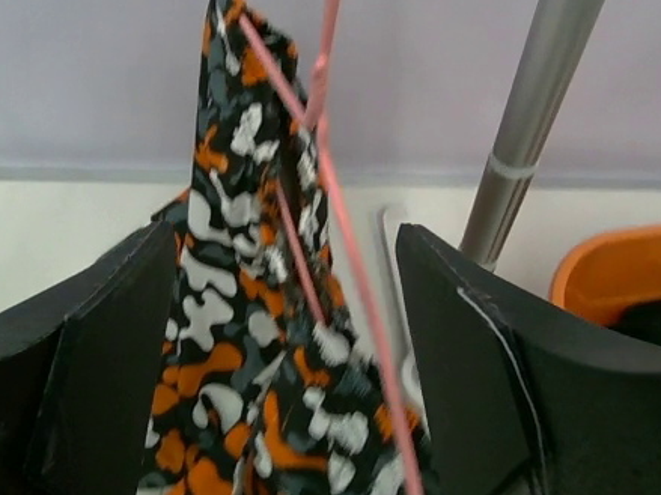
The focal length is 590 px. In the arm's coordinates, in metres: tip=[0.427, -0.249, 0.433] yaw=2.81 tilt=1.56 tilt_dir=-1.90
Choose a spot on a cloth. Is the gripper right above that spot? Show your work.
Cloth: pixel (241, 297)
Going straight down, the gripper lands at: (294, 427)
Offset right in the picture ≈ -0.047 m
Offset up in the picture ≈ 0.153 m
Picture right, in the arm's axes = (cos(yaw), sin(yaw)) = (cos(2.81), sin(2.81)) = (-0.946, 0.326)
Picture up, in the arm's axes = (-sin(yaw), cos(yaw)) = (-0.326, -0.946)
Move = offset right × picture right + offset up × picture up = -0.047 × (-0.946, 0.326) + 0.153 × (-0.326, -0.946) = (-0.005, -0.160) m
Target = tip + move = (0.427, -0.249) + (-0.005, -0.160) = (0.422, -0.409) m
Distance to move = √((-0.005)² + (-0.160)²) = 0.160 m
Lined up (within 0.02 m)? 0.160 ≥ 0.02, so no
